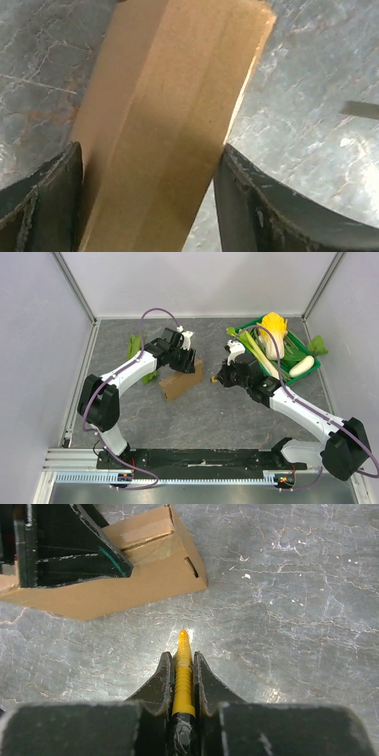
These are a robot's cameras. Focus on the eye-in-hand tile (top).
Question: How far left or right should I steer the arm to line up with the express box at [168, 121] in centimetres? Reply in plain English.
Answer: Should be 0.7 cm right.

